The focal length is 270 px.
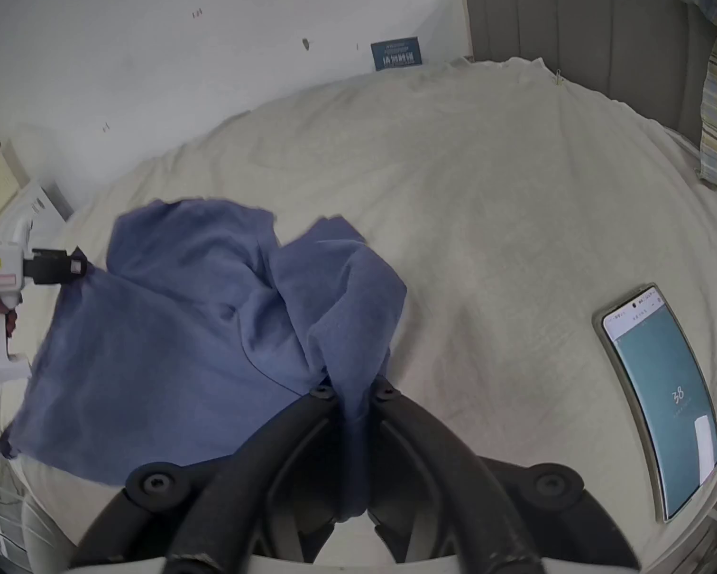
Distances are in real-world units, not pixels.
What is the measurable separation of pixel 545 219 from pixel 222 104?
1.100 m

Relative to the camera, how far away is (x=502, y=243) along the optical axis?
0.186 meters

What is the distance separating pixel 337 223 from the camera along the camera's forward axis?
23.3 cm

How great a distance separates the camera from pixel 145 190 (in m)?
0.499

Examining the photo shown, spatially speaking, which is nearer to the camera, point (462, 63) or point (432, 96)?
point (432, 96)

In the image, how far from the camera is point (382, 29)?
0.641 m

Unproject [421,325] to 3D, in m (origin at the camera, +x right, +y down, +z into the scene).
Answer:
(0.040, 0.025, 0.170)

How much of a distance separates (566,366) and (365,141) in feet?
1.115

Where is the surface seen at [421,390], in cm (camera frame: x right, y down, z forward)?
(3.7, 6.1, 15.0)

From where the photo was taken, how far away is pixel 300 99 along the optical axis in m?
0.651

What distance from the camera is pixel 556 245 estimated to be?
172 mm

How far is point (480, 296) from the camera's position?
0.171 metres

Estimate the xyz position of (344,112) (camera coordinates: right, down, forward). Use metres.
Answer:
(-0.025, -0.331, 0.441)

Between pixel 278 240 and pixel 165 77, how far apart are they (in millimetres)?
1066

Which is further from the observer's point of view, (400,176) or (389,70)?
(389,70)

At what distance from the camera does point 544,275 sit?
0.540 ft

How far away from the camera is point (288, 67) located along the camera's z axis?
71.9 centimetres

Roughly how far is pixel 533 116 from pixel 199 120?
1.111m

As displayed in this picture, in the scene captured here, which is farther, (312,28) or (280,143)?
(312,28)

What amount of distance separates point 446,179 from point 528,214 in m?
0.088

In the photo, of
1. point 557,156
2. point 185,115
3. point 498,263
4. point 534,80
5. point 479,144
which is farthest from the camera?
point 185,115

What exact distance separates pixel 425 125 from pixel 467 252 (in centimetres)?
23.5

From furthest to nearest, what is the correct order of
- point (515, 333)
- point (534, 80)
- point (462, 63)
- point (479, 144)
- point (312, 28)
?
1. point (312, 28)
2. point (462, 63)
3. point (534, 80)
4. point (479, 144)
5. point (515, 333)
